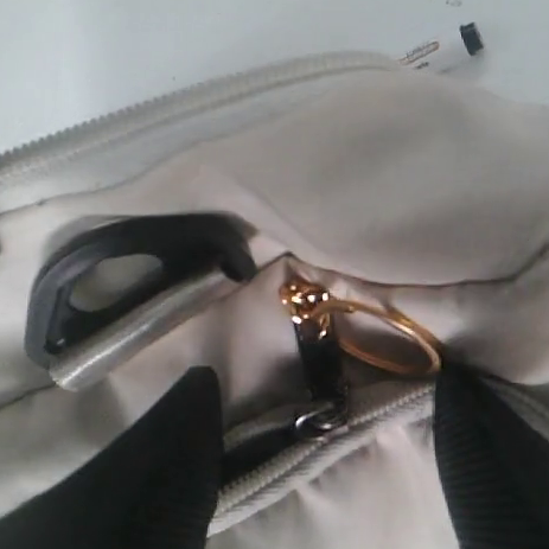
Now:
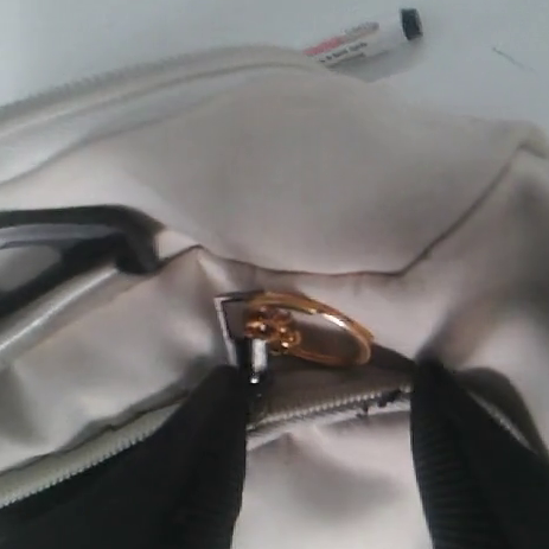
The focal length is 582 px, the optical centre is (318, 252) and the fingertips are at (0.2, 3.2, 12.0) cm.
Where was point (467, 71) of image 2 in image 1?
[536, 78]
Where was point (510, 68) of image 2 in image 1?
out of view
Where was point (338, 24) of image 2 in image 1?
[398, 48]
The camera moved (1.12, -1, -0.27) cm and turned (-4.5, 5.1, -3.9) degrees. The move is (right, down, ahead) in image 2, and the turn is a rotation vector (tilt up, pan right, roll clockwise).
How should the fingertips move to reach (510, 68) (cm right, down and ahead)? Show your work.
In image 1: out of view, so can't triangulate
Depth ≈ 25.4 cm
Right of the camera = (x - centre x) * depth / focal length = (510 - 318) * 25.4 / 582 = 8.4 cm
Down from the camera = (y - centre y) * depth / focal length = (68 - 252) * 25.4 / 582 = -8.0 cm
From the fingertips = (right, down, depth) - fingertips = (8.4, -8.0, 25.4) - (0.2, 3.2, 12.0) = (8.2, -11.2, 13.4) cm
Between the fingers? no
